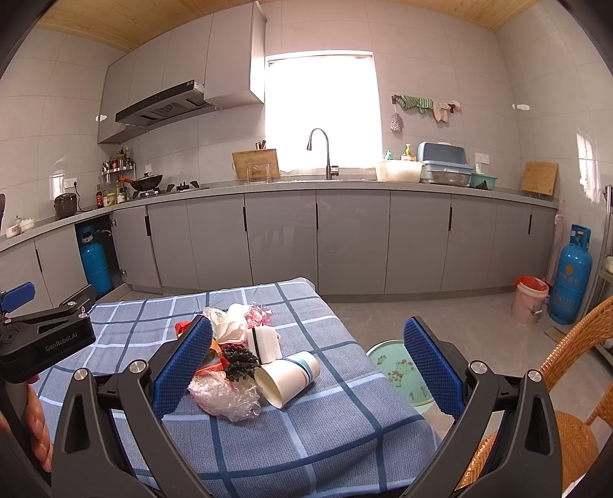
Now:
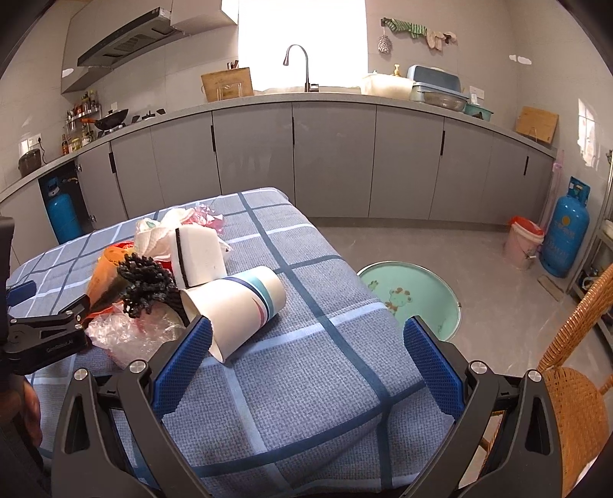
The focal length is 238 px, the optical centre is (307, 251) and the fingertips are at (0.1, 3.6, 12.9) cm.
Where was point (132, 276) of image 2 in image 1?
[232, 358]
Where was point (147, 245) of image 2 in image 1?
[224, 332]
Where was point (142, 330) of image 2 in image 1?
[235, 388]
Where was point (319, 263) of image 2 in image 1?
[340, 347]
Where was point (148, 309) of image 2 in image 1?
[244, 377]
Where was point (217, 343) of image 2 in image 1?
[280, 397]
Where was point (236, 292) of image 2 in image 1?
[291, 368]
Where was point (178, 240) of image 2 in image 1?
[254, 335]
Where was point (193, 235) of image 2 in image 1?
[264, 333]
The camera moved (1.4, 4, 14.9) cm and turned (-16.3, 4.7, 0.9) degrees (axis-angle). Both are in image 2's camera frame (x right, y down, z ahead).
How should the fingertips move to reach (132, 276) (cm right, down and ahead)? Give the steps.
Match in image 1: (232, 358)
Lens distortion: too large to triangulate
Depth by eye ≈ 14.1 cm
Right of the camera ≈ -13.1 cm
Down from the camera ≈ 1.8 cm
From the fingertips = (right, down, depth) - fingertips = (-13.1, 1.8, 14.1) - (0.1, 3.6, 12.9) = (-13.2, -1.8, 1.2) cm
Between the fingers? no
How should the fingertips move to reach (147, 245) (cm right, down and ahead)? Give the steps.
Match in image 1: (224, 332)
Lens distortion: too large to triangulate
Depth by eye ≈ 22.8 cm
Right of the camera ≈ -18.4 cm
Down from the camera ≈ -0.7 cm
From the fingertips = (right, down, depth) - fingertips = (-18.4, -0.7, 22.8) - (0.1, 3.6, 12.9) = (-18.5, -4.3, 9.9) cm
Between the fingers? no
